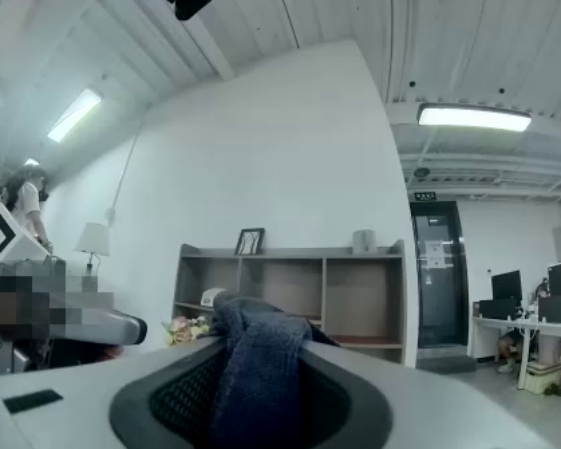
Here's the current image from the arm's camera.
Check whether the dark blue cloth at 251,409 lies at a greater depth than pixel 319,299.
no

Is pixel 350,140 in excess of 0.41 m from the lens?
yes

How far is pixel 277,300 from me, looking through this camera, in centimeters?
79.1 cm

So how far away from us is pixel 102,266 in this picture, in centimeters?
117.5 cm

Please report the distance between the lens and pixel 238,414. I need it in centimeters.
7.3 cm

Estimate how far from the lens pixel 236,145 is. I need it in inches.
46.6 in

